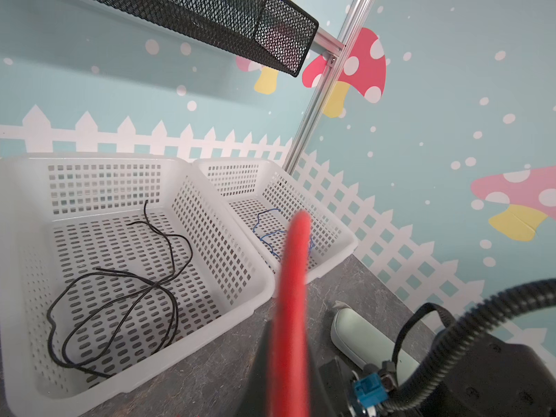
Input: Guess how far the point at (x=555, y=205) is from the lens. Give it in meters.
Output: Looks like 0.435 meters.
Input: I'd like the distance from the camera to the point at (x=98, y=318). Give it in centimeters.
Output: It's roughly 31.6 centimeters from the lens.
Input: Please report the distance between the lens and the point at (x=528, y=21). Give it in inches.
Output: Roughly 16.6 inches from the viewpoint.
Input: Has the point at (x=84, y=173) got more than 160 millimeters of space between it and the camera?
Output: Yes
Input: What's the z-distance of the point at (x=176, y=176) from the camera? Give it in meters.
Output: That's 0.490 meters.
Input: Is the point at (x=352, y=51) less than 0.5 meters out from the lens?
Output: No
